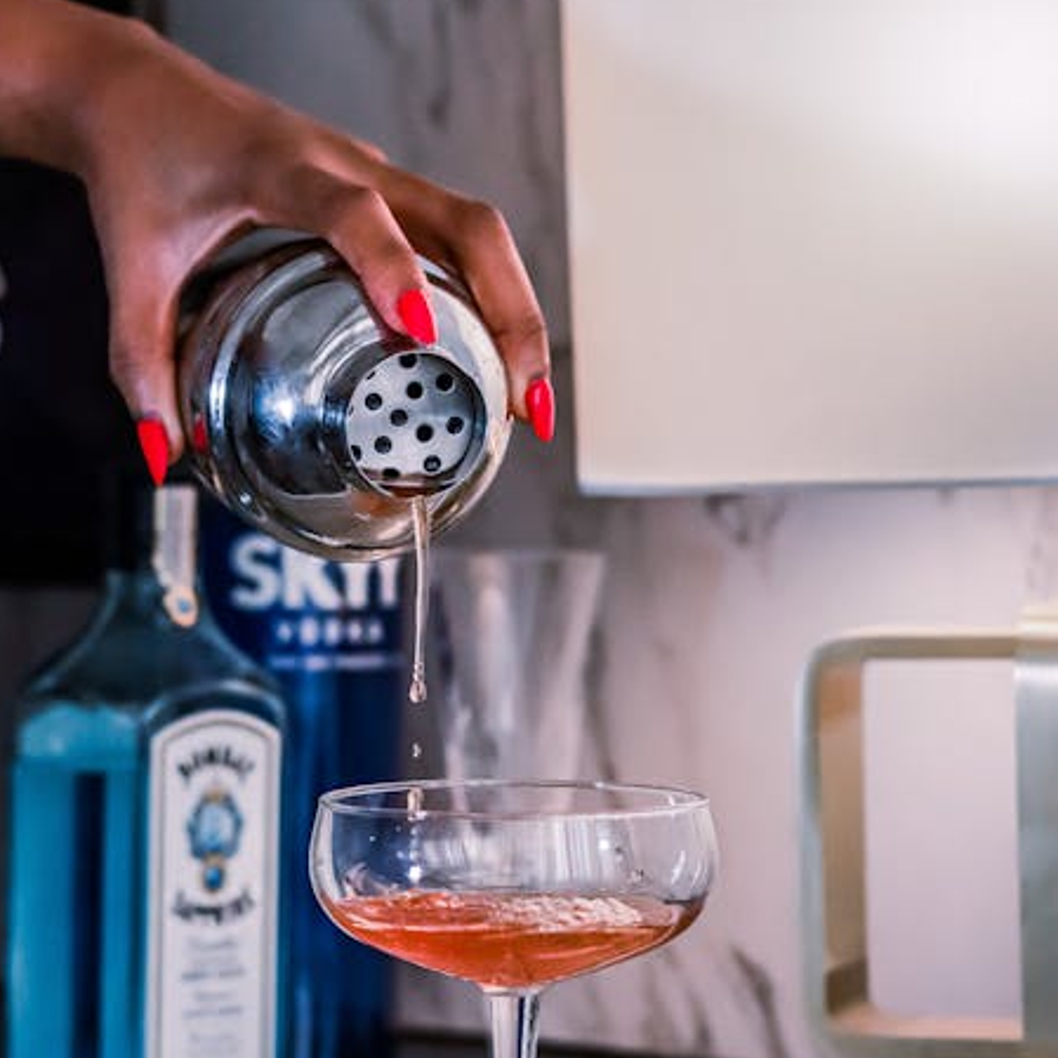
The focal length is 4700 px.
Query: How far into the scene is the bottle label at <213, 929>, counting from the camera? Round it. Say it as you would aloud.
Result: five feet
Query: Verify: width of the cocktail shaker > 0.2 feet? Answer yes or no.
Result: yes
Query: I want the one farther from the camera, the cocktail shaker or the blue gin bottle at <144, 884>.
Result: the blue gin bottle
